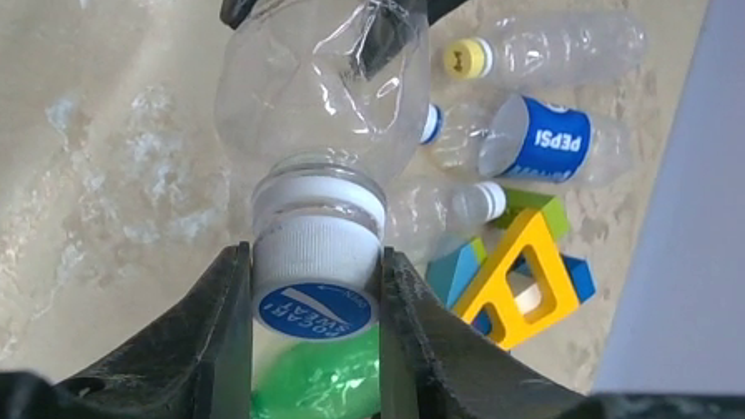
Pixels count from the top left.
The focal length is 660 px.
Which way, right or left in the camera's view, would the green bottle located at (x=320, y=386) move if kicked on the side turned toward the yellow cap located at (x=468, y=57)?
left
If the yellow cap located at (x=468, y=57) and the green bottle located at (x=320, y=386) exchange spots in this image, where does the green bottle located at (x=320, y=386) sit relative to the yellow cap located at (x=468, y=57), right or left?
right
